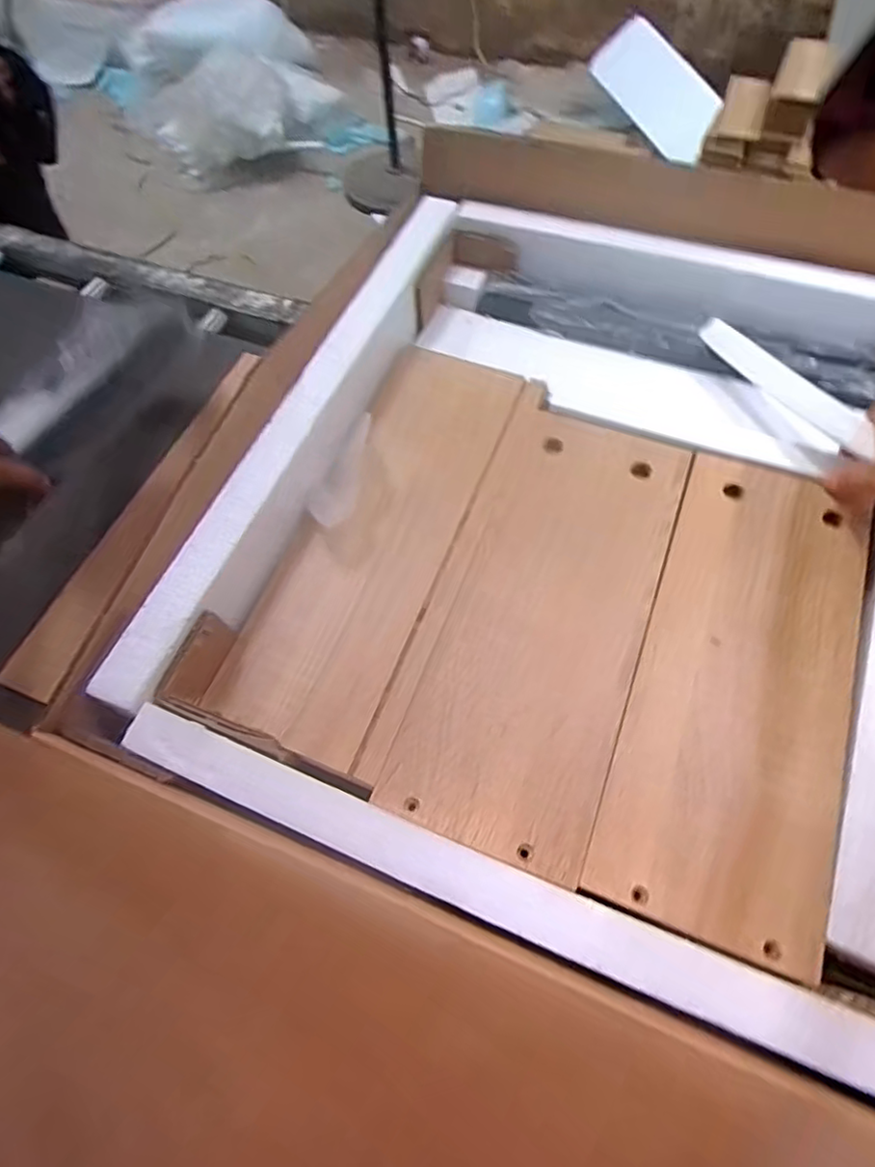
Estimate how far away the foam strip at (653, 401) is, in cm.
47.0
